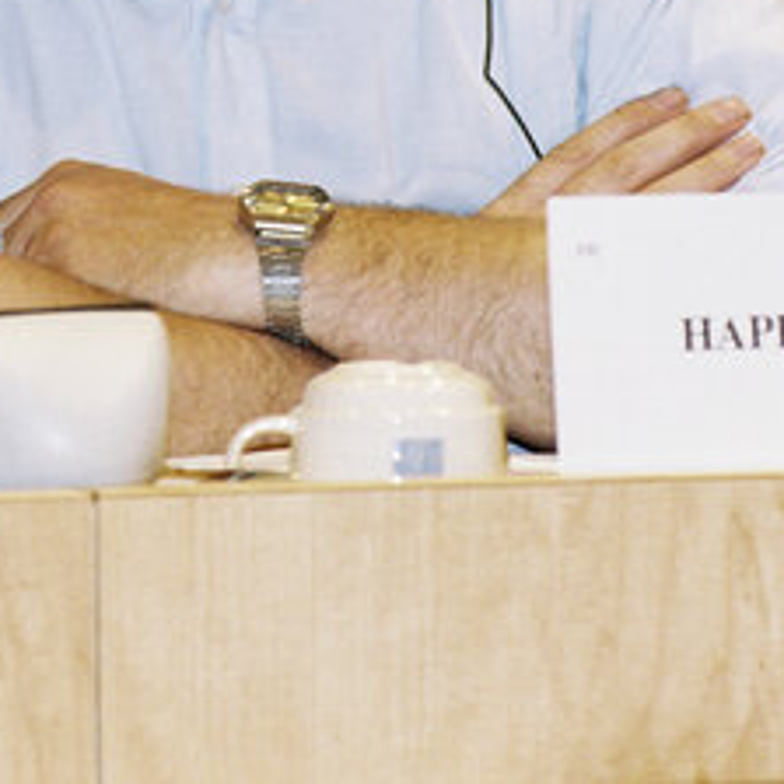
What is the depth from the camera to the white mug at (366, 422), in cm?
368.1
